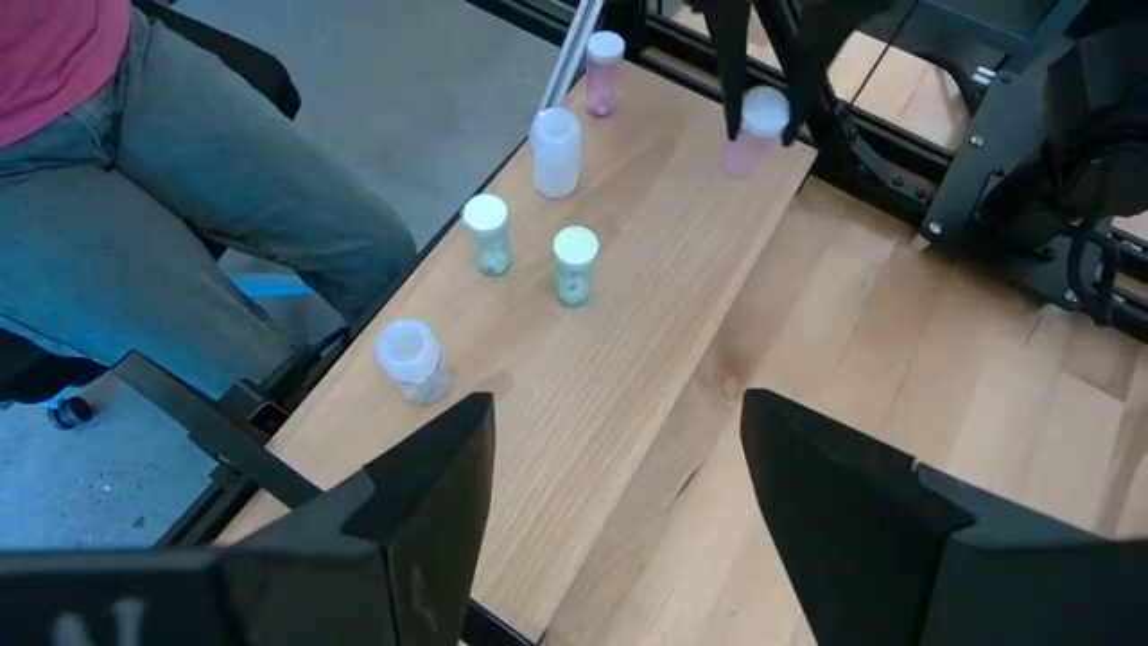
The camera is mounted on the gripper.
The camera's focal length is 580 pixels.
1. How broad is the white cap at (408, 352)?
Approx. 3 centimetres.
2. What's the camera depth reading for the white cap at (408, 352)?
Approx. 31 centimetres.
